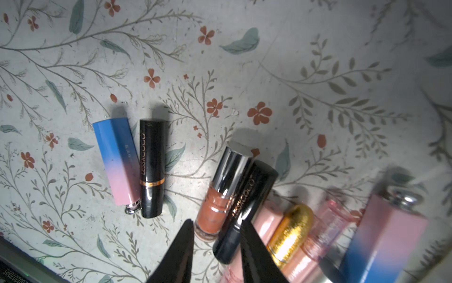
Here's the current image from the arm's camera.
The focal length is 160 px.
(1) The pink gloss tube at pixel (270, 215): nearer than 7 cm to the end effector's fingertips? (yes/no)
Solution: Yes.
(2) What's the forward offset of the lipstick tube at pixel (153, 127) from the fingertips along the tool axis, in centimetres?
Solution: 4.7 cm more.
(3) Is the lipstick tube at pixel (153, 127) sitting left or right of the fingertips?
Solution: Left, I think.
